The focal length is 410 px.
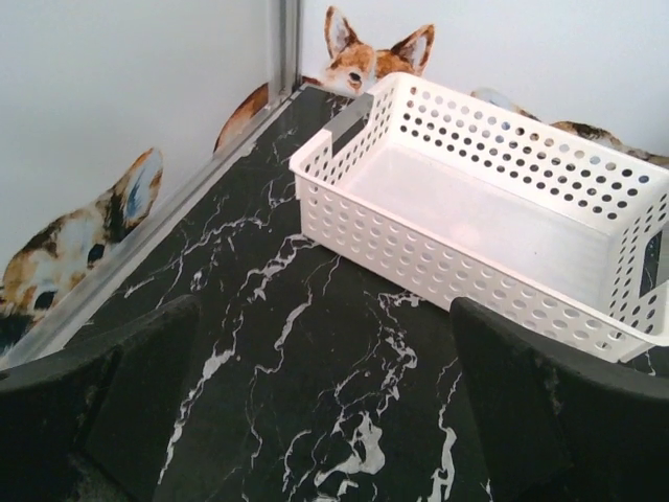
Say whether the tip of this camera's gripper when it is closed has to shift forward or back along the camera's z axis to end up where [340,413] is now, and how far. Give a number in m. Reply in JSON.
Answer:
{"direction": "forward", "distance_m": 0.143}

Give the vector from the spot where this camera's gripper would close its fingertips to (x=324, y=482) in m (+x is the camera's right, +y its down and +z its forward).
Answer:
(-0.001, 0.129, 0.114)

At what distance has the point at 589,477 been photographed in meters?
0.072

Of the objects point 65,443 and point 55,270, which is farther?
point 55,270

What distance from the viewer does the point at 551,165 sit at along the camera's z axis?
1.361ft

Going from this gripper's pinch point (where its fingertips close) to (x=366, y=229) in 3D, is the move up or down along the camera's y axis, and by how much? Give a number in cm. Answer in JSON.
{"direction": "up", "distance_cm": 3.9}

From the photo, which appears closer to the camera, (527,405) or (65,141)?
(527,405)

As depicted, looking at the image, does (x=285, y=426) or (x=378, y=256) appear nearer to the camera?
(x=285, y=426)

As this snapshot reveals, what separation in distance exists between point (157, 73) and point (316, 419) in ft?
1.117

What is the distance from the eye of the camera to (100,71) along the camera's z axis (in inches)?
12.87

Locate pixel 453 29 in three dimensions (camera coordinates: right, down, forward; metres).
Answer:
(0.152, -0.269, 0.486)

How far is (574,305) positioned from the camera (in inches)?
10.39

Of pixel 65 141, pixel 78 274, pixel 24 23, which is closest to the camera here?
pixel 24 23

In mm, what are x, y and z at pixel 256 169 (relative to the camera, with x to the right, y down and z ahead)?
(-77, -94, 453)

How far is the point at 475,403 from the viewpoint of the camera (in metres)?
0.127

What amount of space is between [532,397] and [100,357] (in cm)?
9.6

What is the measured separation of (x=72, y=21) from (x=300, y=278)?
0.257m

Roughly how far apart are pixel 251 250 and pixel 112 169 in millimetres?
150

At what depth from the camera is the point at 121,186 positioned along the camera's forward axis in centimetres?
39.9

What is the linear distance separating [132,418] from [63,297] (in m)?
0.341

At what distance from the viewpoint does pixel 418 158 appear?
47.3 cm

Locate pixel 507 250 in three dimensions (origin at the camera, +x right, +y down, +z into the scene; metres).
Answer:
(0.175, -0.004, 0.396)

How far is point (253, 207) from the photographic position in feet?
1.365

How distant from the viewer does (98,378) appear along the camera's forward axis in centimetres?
8.6

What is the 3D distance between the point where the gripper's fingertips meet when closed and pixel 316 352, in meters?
0.181

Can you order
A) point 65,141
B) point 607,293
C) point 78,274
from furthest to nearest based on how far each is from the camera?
point 78,274, point 607,293, point 65,141

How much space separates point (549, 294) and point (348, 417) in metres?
0.161
